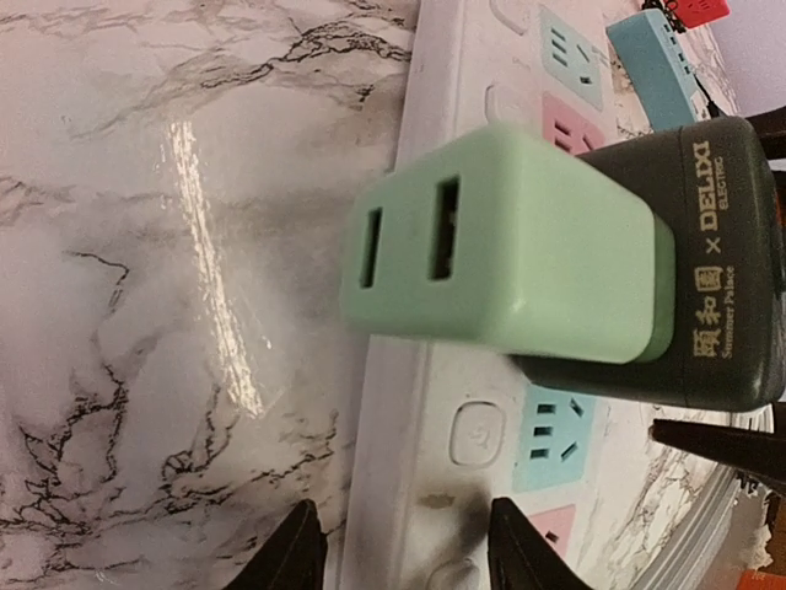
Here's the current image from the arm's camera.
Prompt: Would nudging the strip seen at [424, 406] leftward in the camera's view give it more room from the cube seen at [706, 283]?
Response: yes

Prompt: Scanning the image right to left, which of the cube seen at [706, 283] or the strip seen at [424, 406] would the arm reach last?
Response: the strip

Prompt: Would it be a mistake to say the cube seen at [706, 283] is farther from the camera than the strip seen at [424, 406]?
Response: yes

